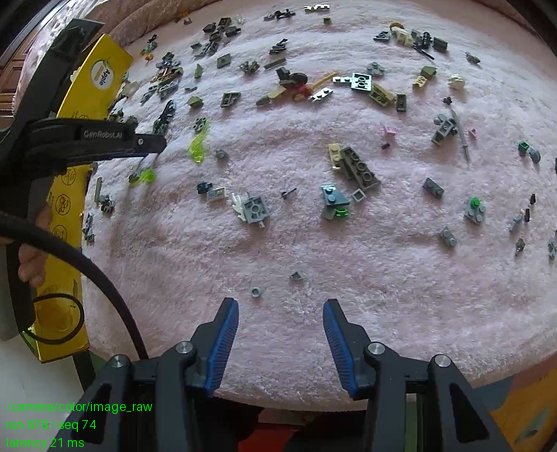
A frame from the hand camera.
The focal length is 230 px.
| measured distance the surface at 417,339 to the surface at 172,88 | 330 mm |
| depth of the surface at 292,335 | 145 mm |
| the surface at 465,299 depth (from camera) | 115 mm |
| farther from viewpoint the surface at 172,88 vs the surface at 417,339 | The surface at 172,88 |
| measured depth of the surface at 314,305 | 144 mm |
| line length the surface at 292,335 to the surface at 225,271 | 65 mm |
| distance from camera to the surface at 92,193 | 220 mm |
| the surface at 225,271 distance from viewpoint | 161 mm |
